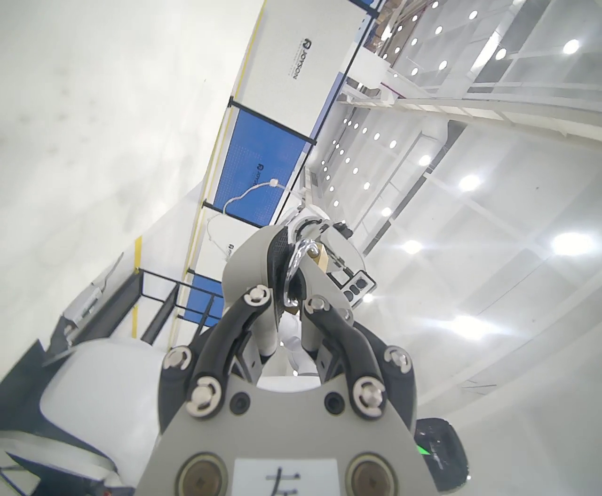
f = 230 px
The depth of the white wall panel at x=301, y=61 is 2.5 m.
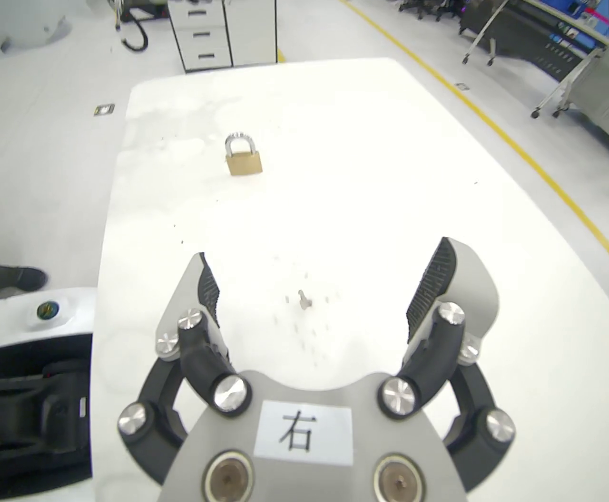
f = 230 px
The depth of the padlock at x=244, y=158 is 0.3 m.
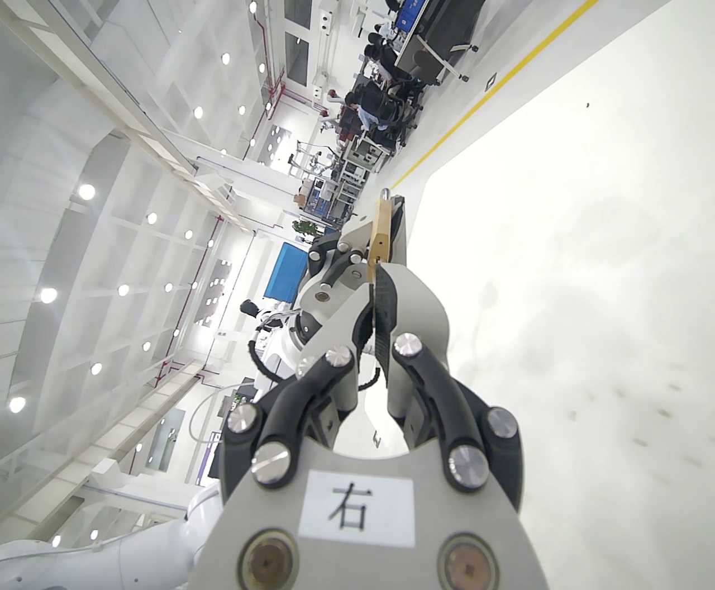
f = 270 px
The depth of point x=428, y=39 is 2.5 m.
